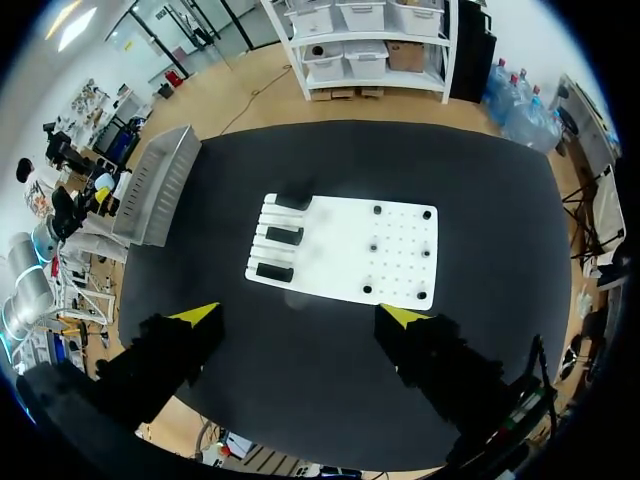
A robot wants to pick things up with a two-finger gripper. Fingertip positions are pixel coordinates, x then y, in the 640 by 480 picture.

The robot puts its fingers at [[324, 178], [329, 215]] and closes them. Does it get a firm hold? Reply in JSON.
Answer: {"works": false, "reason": "slips"}

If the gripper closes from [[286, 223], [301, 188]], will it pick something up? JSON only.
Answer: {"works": true}

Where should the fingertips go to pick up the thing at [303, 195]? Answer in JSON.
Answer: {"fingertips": [[294, 222], [302, 188]]}

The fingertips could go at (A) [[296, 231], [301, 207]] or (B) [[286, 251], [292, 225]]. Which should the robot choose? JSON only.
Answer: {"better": "B", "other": "misses"}

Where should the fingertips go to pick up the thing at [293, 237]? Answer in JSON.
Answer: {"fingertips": [[285, 250], [291, 225]]}

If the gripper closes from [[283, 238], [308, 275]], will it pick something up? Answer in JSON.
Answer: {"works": false, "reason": "slips"}

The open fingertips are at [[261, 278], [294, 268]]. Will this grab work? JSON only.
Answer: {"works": false, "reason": "finger_hits_object"}

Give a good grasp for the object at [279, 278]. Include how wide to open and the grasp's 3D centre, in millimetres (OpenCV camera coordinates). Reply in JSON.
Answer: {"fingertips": [[276, 287], [282, 261]], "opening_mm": 42, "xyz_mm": [-42, 62, 318]}

